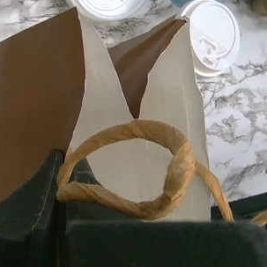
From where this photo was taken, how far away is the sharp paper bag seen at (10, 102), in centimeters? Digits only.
19.7
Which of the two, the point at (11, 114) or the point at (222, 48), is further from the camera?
point at (222, 48)
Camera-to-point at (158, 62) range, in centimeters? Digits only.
17.5
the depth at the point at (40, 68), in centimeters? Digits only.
17.1
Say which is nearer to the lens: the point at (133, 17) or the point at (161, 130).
point at (161, 130)
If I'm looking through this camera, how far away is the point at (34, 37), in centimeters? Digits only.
17.8
